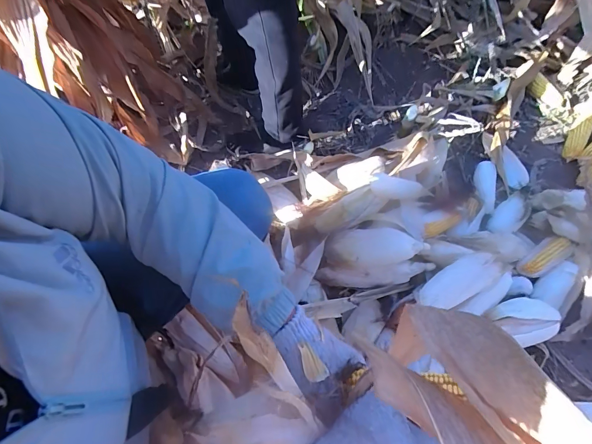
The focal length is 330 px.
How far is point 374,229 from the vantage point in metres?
0.768

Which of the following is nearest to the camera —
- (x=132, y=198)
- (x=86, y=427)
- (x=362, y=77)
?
(x=86, y=427)

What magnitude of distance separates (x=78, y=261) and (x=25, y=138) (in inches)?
3.59

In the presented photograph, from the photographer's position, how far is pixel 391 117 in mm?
1060

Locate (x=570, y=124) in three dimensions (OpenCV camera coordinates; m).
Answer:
(0.868, -0.310, 1.047)

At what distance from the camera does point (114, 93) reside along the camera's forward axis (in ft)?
2.692

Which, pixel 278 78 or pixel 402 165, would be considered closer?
pixel 278 78

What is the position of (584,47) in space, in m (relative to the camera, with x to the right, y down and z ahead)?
(0.886, -0.535, 1.016)

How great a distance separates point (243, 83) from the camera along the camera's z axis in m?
1.046

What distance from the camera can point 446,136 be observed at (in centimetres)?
89.1

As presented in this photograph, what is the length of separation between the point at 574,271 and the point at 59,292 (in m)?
0.995

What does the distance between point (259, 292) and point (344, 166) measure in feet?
1.847

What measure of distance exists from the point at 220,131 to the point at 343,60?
0.493 m

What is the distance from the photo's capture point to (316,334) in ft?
1.175

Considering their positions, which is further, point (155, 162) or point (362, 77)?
point (362, 77)

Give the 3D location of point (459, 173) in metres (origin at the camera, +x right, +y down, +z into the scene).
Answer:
(0.475, -0.140, 0.963)

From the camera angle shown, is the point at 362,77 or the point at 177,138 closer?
the point at 177,138

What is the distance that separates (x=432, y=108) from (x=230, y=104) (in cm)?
62.5

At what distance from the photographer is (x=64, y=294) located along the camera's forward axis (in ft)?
0.708

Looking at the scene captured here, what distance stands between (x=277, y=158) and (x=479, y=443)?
0.845m

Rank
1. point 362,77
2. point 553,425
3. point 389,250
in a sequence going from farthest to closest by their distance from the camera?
point 362,77, point 389,250, point 553,425

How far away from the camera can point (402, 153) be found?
88.1cm

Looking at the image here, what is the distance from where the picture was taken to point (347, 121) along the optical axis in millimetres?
1057
